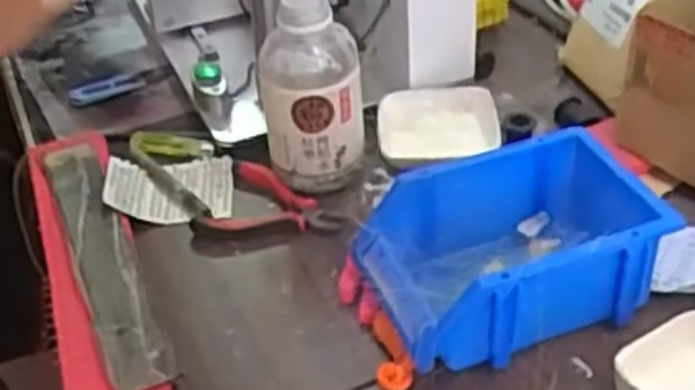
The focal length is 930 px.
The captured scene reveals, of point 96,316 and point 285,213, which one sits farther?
point 285,213

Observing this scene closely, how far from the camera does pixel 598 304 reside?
2.003 feet

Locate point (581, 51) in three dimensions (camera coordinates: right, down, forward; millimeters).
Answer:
(220, -135, 869)

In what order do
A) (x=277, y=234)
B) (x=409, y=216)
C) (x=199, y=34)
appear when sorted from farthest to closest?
1. (x=199, y=34)
2. (x=277, y=234)
3. (x=409, y=216)

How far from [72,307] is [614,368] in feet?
1.182

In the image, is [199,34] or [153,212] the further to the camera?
[199,34]

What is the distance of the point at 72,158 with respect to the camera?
75.8 centimetres

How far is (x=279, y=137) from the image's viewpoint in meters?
0.723

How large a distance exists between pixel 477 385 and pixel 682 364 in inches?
5.02

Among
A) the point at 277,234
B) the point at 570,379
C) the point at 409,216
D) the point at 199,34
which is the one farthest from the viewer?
the point at 199,34

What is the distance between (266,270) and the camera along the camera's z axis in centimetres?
68.8

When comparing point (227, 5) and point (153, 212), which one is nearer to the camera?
point (153, 212)

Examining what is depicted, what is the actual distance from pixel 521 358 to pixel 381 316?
0.097 metres

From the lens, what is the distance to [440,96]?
81.7 cm

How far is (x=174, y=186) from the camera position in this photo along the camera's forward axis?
0.762 meters

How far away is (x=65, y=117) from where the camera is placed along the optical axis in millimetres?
849

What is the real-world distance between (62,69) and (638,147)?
1.825 ft

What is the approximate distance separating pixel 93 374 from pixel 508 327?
26.2cm

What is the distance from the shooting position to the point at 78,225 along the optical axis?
708 mm

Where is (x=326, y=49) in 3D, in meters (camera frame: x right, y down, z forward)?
(-0.016, -0.112, 0.709)

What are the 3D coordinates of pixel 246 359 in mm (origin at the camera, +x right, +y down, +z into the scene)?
(-68, 110, 622)

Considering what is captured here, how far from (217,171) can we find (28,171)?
0.526 feet

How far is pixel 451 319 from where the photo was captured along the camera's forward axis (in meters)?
0.571
